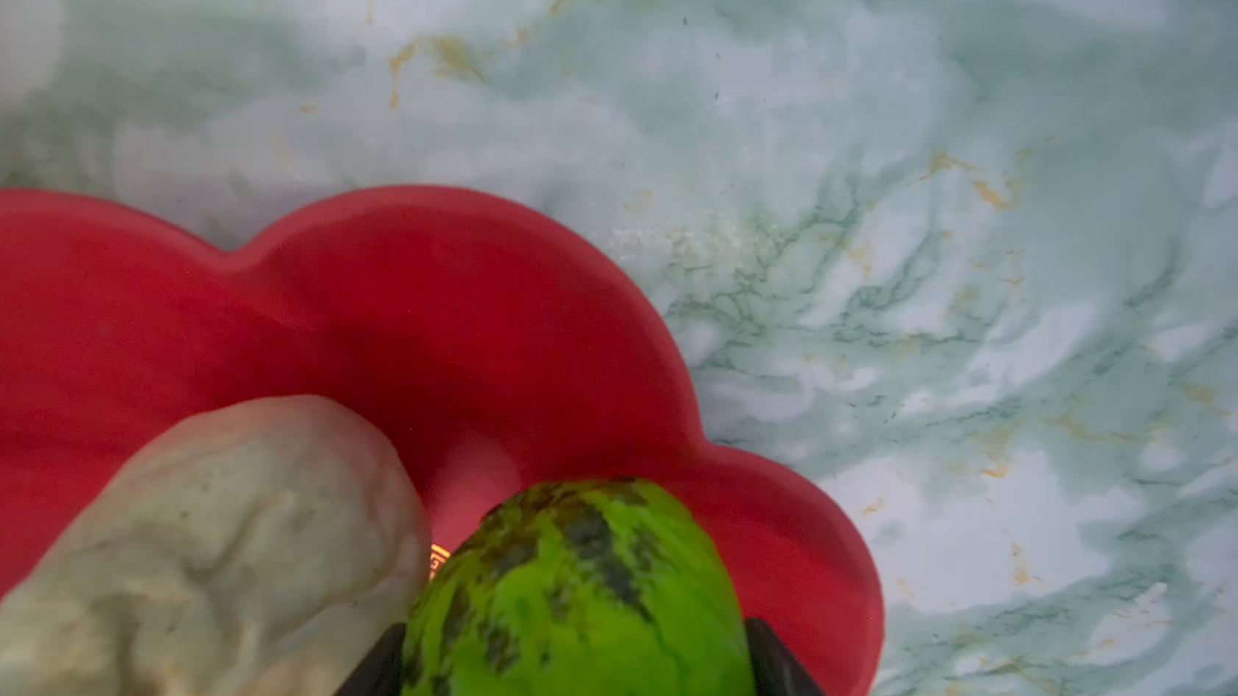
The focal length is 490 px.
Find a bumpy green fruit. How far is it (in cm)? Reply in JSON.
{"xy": [601, 558], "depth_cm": 7.2}
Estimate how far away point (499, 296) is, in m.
0.096
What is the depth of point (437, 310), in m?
0.100
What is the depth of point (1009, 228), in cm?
13.6
